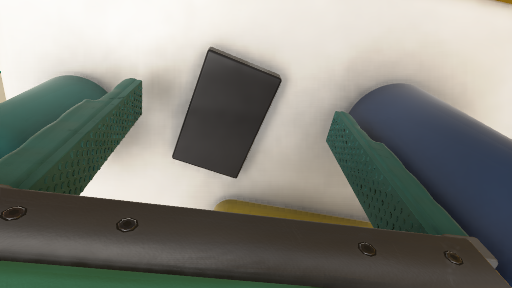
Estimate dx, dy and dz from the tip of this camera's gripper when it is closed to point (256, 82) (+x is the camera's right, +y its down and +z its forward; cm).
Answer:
(1.1, -2.1, 0.4)

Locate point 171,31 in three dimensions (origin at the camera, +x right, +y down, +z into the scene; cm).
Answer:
(-5.8, -7.7, 20.6)

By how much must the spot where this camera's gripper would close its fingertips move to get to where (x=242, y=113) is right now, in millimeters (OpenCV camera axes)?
(1, -1, 14)

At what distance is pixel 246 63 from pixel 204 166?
0.286 ft

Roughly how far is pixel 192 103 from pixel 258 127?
5.1 centimetres

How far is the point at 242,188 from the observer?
0.883ft

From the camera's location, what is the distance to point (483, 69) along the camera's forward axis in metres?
0.229

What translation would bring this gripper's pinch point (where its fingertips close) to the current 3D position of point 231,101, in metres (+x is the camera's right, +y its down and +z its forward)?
(-0.006, -0.009, 0.010)

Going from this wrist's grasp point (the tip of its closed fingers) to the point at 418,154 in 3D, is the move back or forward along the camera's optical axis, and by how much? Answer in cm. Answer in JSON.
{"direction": "back", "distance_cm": 5.3}

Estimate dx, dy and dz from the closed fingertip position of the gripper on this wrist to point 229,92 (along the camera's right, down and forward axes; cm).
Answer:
(-0.8, -1.5, 0.7)

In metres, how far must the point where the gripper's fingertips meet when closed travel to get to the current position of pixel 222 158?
0.048

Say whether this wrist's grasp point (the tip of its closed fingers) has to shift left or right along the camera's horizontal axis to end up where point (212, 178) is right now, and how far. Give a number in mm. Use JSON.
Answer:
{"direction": "left", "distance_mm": 27}

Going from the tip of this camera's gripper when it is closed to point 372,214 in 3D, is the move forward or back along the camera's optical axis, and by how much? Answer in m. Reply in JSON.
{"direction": "back", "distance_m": 0.064}

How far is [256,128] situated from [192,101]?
0.051 m

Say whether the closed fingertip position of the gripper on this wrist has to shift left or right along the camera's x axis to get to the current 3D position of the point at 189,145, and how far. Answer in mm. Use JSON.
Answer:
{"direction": "left", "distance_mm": 40}

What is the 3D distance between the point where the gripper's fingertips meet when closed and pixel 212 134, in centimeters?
3.4

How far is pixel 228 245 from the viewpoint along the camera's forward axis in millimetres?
69

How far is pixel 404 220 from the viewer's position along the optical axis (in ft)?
0.389

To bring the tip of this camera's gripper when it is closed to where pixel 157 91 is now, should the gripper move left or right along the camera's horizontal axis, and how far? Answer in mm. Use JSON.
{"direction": "left", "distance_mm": 62}

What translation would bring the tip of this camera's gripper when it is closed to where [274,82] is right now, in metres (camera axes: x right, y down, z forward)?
(0.024, -0.021, 0.005)
